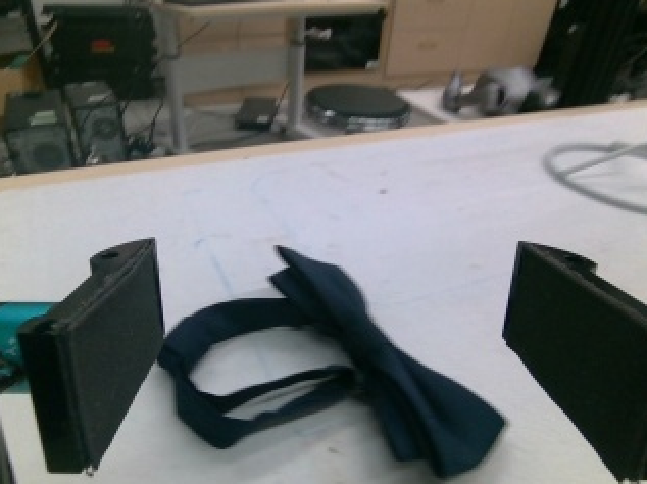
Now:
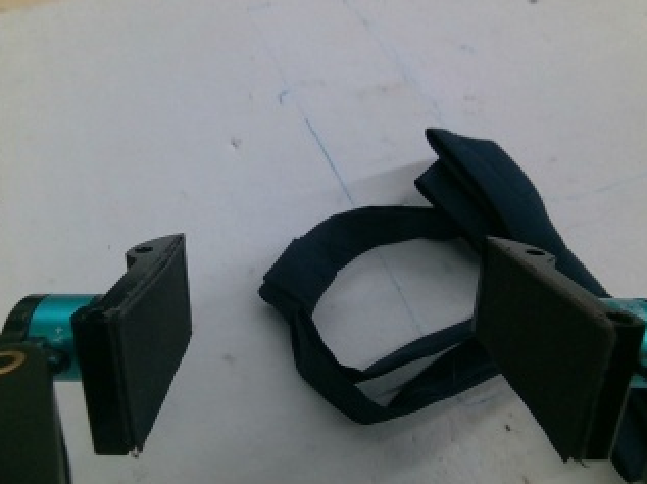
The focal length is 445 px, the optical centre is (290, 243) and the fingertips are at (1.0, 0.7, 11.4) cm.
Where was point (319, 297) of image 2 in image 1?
[198, 359]
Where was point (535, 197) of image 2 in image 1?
[358, 295]
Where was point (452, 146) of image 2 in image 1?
[293, 257]
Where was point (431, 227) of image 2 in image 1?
[288, 317]
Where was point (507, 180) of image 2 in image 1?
[336, 282]
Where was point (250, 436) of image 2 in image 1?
[128, 460]
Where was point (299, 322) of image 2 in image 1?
[180, 373]
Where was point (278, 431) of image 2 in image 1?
[151, 456]
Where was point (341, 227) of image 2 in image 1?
[221, 311]
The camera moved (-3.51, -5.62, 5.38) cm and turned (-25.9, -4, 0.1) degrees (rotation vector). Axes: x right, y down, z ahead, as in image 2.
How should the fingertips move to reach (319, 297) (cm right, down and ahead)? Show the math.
Same point in image 1: (198, 359)
Lens distortion: small
Without the rotation = (198, 359) rotated by (25.9, 4, -0.1) degrees = (231, 154)
Disparity in y = 154 - 297 = -143 px
Pixels from centre = 154 - 243 = -89 px
Depth = (focal length * move down - pixels from centre * move ahead) / disparity = (445 * (-5.62) - (-89) * 5.38) / (-143) = (-2500.9 - (-478.82)) / (-143) = -2022.08 / (-143) = 14.1 cm
Right of the camera = (x - centre x) * depth / focal length = (319 - 290) * 14.1 / 445 = 0.9 cm
Down from the camera = (y - centre y) * depth / focal length = (297 - 243) * 14.1 / 445 = 1.7 cm
From the fingertips = (right, down, depth) - fingertips = (0.9, 1.7, 14.1) - (1.0, 0.7, 11.4) = (-0.1, 1.0, 2.7) cm
Between the fingers? no
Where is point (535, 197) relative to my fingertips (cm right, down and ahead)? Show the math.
Same point in image 1: (358, 295)
Lens distortion: small
Without the rotation = (358, 295) rotated by (25.9, 4, -0.1) degrees = (395, 87)
Disparity in x = 395 - 535 = -140 px
Pixels from centre = 395 - 290 = 105 px
Depth = (focal length * move right - pixels from centre * move ahead) / disparity = (445 * (-3.51) - 105 * 5.38) / (-140) = (-1561.95 - 564.9) / (-140) = -2126.85 / (-140) = 15.2 cm
Right of the camera = (x - centre x) * depth / focal length = (535 - 290) * 15.2 / 445 = 8.4 cm
Down from the camera = (y - centre y) * depth / focal length = (197 - 243) * 15.2 / 445 = -1.6 cm
From the fingertips = (right, down, depth) - fingertips = (8.4, -1.6, 15.2) - (1.0, 0.7, 11.4) = (7.4, -2.3, 3.8) cm
Between the fingers? no
